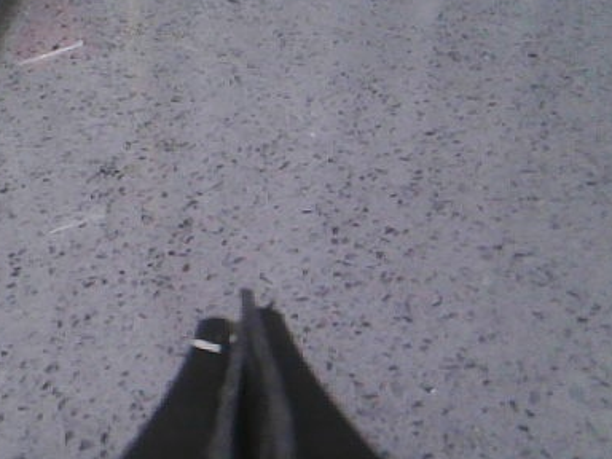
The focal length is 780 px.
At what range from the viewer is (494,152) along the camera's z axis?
0.826 ft

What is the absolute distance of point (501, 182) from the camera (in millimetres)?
239

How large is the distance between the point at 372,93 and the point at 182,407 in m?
0.20

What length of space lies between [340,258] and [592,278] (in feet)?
0.21

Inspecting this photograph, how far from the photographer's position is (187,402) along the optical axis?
3.49 inches

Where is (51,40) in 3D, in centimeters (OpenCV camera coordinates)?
(-10.1, -7.5, 30.0)

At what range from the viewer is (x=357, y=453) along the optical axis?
0.08 meters

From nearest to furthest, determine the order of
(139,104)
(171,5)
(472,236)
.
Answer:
(472,236)
(139,104)
(171,5)

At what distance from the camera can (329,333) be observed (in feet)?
0.62

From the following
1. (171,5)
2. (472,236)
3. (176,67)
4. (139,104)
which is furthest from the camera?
(171,5)

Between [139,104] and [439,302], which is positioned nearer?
[439,302]

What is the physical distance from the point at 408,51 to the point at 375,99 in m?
0.04

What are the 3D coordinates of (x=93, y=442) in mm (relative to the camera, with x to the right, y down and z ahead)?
(-44, 44, 163)

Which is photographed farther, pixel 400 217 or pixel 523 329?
pixel 400 217

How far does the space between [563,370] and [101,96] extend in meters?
0.17

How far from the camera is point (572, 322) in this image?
19.7 cm

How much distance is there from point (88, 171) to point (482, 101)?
0.14 metres

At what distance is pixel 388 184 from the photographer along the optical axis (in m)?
0.23

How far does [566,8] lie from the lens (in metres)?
0.34

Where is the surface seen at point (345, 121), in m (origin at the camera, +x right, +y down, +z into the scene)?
(0.013, -0.036, 0.262)

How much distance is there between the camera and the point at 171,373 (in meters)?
0.18

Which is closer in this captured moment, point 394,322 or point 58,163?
point 394,322

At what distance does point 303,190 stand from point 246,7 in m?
0.13
